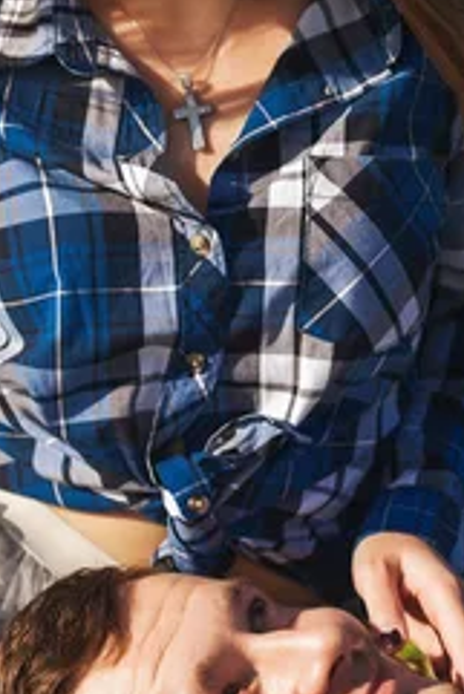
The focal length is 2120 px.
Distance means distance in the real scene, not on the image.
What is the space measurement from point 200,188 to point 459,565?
26.1 inches

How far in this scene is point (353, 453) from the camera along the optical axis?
119 inches

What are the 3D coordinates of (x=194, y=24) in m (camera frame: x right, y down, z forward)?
(-0.05, -0.46, 3.02)

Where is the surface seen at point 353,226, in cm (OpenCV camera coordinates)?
(17, -17, 289)

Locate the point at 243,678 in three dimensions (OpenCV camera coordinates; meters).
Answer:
(0.01, 0.40, 2.61)

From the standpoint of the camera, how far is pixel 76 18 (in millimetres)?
2885

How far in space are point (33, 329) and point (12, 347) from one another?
0.05 m

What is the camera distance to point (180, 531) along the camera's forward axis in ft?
9.48

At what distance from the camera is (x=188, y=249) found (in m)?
2.85

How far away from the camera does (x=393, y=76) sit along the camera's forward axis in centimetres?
291

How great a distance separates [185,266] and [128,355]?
0.48 feet

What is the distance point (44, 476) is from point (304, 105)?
642 millimetres

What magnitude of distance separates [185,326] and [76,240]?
188 millimetres

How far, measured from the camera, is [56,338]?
2.86 meters

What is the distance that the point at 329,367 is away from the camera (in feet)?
9.52

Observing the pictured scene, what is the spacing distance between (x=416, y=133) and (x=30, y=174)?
1.79ft

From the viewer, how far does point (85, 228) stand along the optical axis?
2839 millimetres

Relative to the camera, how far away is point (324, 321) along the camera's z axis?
114 inches
